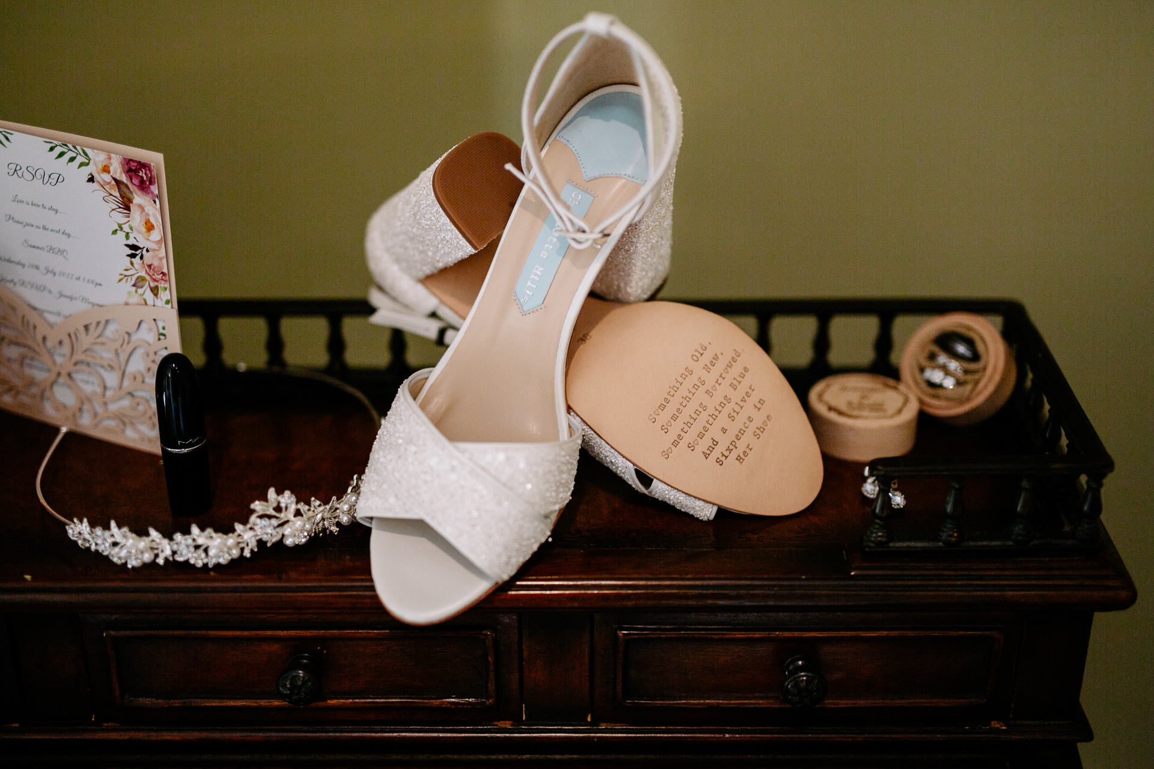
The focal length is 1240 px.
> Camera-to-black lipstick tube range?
Approximately 500 mm.
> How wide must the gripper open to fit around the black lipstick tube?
About 19 mm across.
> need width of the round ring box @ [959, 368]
It's about 51 mm across.
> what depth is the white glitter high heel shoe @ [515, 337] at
About 539 mm.
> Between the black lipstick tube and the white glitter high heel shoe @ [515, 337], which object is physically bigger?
Probably the white glitter high heel shoe.
